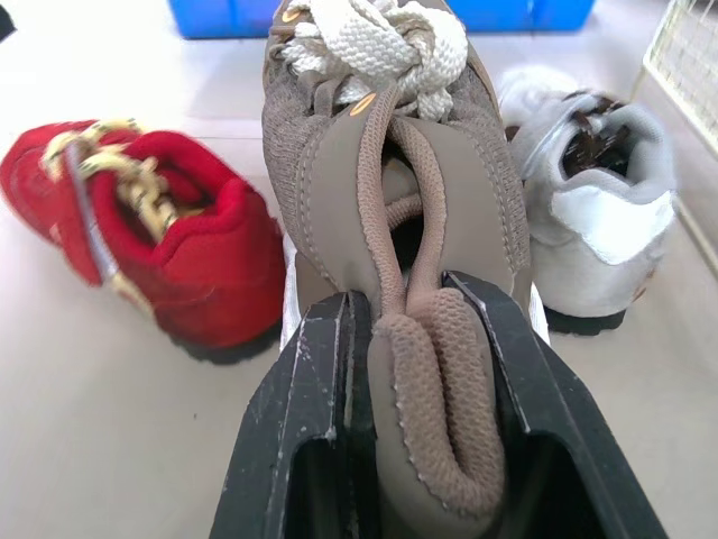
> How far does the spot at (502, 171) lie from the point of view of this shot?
Relative to the camera, the spot at (502, 171) sits at a depth of 11.1 cm.
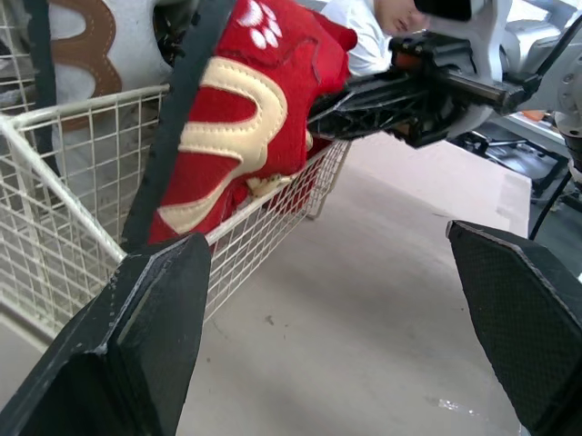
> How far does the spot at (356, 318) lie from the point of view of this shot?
Relative to the camera, the spot at (356, 318) sits at a depth of 25.4 cm.
